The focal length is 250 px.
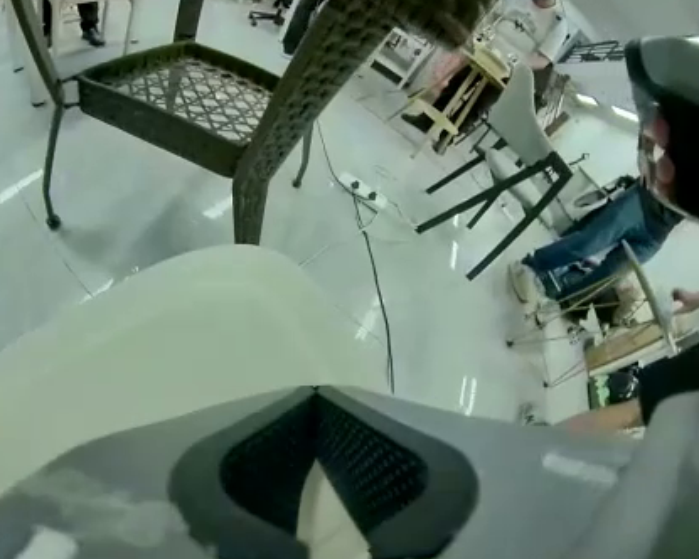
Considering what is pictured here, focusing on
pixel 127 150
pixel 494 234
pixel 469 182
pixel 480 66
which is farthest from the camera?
pixel 469 182

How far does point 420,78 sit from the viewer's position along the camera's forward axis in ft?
8.522

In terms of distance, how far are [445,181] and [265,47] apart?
1.717 meters

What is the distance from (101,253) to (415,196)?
1.284m

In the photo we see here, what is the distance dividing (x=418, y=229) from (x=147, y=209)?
1.000 meters

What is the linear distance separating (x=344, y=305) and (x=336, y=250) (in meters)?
0.186

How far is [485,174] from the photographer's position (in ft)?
7.380

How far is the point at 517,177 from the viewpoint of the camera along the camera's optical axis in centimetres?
78.3

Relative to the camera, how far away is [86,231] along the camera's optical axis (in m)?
0.389

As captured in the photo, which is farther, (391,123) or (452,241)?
(391,123)

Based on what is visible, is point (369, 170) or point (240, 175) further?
point (369, 170)

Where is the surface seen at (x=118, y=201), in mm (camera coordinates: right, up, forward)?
(-571, 190, 459)

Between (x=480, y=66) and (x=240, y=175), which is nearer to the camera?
(x=240, y=175)

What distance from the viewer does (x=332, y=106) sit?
4.444ft

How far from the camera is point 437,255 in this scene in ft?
3.587

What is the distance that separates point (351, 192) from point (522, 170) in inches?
24.74

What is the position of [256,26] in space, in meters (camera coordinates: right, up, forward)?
(-0.814, 2.516, 1.705)

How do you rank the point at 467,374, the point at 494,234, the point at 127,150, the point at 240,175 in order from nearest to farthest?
the point at 240,175
the point at 127,150
the point at 467,374
the point at 494,234

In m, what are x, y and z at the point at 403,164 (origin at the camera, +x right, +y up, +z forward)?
(0.325, 0.656, 1.385)

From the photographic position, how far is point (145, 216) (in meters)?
0.488

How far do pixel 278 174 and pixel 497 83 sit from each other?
132.1cm

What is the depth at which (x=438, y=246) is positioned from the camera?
3.714 feet

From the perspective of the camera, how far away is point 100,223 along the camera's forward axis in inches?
16.32
